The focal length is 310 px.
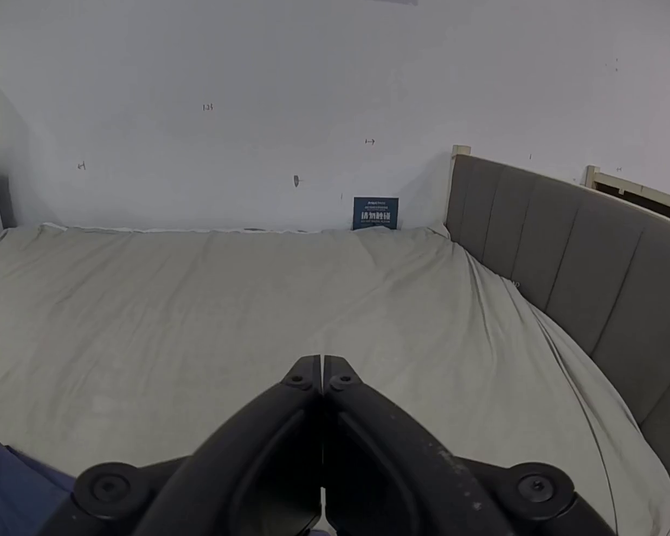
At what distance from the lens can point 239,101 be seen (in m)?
0.97

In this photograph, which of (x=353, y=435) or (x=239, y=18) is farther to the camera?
(x=239, y=18)

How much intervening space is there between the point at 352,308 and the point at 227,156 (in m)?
0.78

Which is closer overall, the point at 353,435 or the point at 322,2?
the point at 353,435

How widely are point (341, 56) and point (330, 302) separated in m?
0.86

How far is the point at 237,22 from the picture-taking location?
83.3 centimetres

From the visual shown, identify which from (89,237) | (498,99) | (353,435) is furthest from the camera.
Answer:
(498,99)

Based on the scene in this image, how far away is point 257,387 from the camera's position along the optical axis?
45.0 cm

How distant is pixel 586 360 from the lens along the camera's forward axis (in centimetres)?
41.2

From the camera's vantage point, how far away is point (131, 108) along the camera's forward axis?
3.047 ft

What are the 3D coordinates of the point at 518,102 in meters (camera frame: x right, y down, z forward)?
(0.788, -0.671, 1.020)

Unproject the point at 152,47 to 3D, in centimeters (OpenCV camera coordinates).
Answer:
(-71.0, -82.3, 83.1)

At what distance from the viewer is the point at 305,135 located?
3.433ft

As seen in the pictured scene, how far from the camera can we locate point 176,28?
2.662 ft

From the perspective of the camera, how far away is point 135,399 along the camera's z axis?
15.31 inches

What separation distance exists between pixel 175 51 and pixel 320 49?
0.56m

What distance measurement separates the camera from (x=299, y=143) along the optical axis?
105.8cm

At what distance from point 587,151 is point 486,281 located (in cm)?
113.9

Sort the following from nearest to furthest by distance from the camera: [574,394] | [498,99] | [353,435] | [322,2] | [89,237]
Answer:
[353,435]
[574,394]
[322,2]
[89,237]
[498,99]

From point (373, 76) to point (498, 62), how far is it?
549 millimetres

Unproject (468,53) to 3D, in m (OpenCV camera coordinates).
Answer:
(0.534, -0.818, 0.929)

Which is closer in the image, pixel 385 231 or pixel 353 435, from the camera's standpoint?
pixel 353 435

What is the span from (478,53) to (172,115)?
123.6 cm
